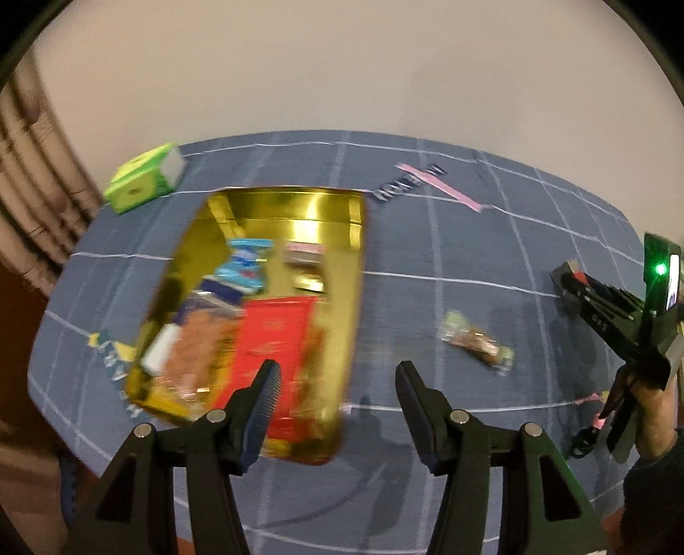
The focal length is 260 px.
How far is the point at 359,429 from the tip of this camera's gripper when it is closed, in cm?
8.8

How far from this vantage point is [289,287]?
0.803 ft

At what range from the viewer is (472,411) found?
182 millimetres

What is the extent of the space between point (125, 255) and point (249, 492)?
34.2 centimetres

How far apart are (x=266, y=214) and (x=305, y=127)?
9.65 inches

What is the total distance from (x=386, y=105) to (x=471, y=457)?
0.467 m

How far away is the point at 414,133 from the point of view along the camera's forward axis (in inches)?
15.09

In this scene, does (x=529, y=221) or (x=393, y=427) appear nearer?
(x=393, y=427)

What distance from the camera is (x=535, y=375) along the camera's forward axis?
190mm

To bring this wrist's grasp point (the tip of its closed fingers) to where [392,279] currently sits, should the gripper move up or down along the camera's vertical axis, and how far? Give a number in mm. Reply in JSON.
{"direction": "up", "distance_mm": 50}

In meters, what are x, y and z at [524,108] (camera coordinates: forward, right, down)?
(0.275, 0.321, -0.320)

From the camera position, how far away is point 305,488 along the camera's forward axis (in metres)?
0.158

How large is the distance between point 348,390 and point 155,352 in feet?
0.537

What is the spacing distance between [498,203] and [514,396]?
0.849 feet

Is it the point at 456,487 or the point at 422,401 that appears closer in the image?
the point at 456,487

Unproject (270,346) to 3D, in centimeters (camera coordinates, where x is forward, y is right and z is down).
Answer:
(16.6, -4.3, 3.4)

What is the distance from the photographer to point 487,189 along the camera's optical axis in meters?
0.317

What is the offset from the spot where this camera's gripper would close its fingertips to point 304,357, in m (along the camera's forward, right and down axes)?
(0.035, -0.021, 0.006)

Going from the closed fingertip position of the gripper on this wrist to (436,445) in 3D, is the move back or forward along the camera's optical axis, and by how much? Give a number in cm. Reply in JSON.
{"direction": "back", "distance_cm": 6.7}

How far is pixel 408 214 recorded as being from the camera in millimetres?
290

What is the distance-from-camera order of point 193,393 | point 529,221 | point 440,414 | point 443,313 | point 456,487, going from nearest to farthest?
point 456,487 < point 440,414 < point 193,393 < point 443,313 < point 529,221

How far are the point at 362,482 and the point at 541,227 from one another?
1.255 feet

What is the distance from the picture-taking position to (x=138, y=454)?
48 millimetres

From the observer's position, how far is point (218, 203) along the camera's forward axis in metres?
0.263

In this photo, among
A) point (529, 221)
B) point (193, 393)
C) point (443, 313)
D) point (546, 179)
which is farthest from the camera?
point (546, 179)

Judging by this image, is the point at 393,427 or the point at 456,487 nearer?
the point at 456,487

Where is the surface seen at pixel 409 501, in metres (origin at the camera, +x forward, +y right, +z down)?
(0.149, 0.055, 0.158)
